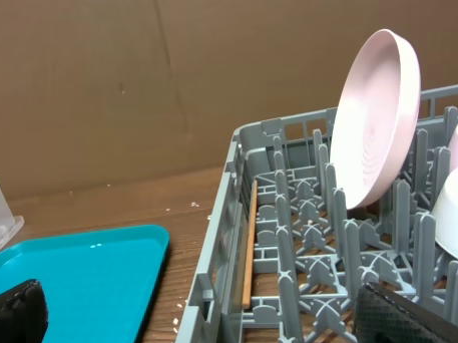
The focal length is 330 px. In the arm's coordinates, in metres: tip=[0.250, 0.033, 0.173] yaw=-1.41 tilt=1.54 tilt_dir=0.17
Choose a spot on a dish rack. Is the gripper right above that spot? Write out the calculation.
Dish rack: at (399, 217)
Spot straight below the gripper: below the image
Error right in the image ~ 0.154 m
Error up in the image ~ 0.180 m
Image right, in the arm's axes = (cos(yaw), sin(yaw)) = (cos(-1.41), sin(-1.41)) = (0.160, -0.987)
Image up, in the arm's axes = (-sin(yaw), cos(yaw)) = (0.987, 0.160)
Move = error right * image right + error up * image up = 0.154 * (0.160, -0.987) + 0.180 * (0.987, 0.160) = (0.202, -0.123) m
Target = tip + move = (0.250, 0.033) + (0.202, -0.123) = (0.452, -0.090) m
Distance to move = sqrt(0.202**2 + (-0.123)**2) = 0.237 m
Lined up (within 0.02 m)? 0.237 >= 0.02, so no
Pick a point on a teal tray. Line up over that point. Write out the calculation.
Teal tray: at (96, 269)
Spot straight below the gripper: below the image
Error right in the image ~ -0.192 m
Error up in the image ~ 0.268 m
Image right, in the arm's axes = (cos(yaw), sin(yaw)) = (cos(-1.41), sin(-1.41)) = (0.160, -0.987)
Image up, in the arm's axes = (-sin(yaw), cos(yaw)) = (0.987, 0.160)
Move = error right * image right + error up * image up = -0.192 * (0.160, -0.987) + 0.268 * (0.987, 0.160) = (0.234, 0.232) m
Target = tip + move = (0.250, 0.033) + (0.234, 0.232) = (0.484, 0.265) m
Distance to move = sqrt(0.234**2 + 0.232**2) = 0.330 m
Lined up before the move (within 0.02 m)? 0.330 >= 0.02, so no
